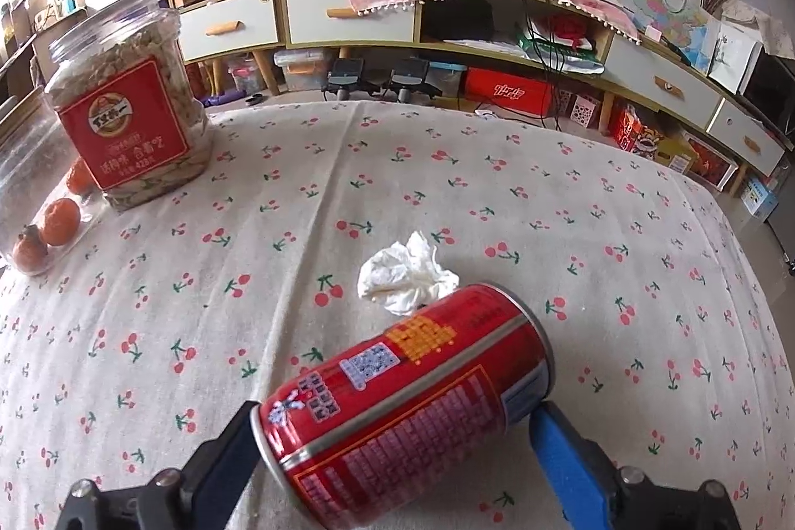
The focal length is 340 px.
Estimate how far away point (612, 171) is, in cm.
22.2
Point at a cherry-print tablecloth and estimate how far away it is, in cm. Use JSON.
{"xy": [467, 198], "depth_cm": 19.1}
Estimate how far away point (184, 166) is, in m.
0.19
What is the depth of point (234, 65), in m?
0.84
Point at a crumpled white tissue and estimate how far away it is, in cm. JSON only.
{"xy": [406, 280], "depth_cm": 14.2}
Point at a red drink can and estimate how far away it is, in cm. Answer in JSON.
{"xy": [412, 385], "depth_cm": 8.6}
